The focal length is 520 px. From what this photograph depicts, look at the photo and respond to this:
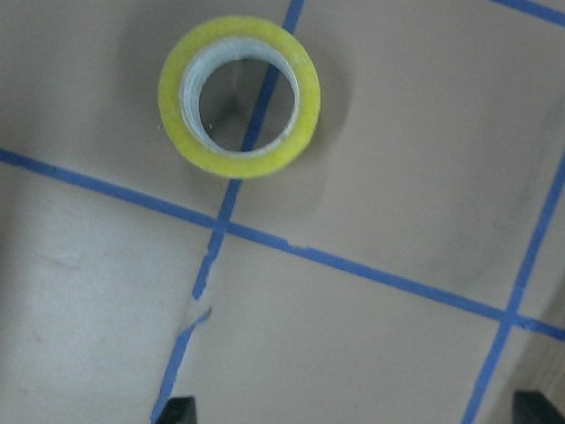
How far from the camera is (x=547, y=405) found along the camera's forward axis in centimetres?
13.0

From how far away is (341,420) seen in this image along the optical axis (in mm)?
423

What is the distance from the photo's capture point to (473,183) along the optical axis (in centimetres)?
40.2

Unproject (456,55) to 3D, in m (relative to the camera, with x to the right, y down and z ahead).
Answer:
(0.134, -0.121, 0.395)

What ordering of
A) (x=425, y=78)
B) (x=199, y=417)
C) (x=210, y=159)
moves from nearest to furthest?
(x=210, y=159) → (x=425, y=78) → (x=199, y=417)

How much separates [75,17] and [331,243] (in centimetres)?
26.2

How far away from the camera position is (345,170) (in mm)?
406

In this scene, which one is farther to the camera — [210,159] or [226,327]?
[226,327]

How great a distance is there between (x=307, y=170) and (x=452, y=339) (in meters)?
0.181

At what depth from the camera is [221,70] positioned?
405mm

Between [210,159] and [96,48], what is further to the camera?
[96,48]

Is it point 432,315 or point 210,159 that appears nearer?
point 210,159

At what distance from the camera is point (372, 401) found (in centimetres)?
42.1

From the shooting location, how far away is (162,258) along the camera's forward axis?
1.372 feet

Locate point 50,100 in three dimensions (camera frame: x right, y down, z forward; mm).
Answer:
(-179, -86, 412)

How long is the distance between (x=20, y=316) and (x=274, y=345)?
205 millimetres

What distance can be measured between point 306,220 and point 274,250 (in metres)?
0.035

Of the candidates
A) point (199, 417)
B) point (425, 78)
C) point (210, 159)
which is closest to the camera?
point (210, 159)

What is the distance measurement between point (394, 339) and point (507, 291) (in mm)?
99

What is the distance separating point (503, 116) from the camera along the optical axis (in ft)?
1.303

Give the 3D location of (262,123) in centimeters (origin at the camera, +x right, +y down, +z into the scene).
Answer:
(-1.5, -6.9, 40.7)

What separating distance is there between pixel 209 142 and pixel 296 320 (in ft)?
0.516

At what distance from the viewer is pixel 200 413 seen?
428 mm
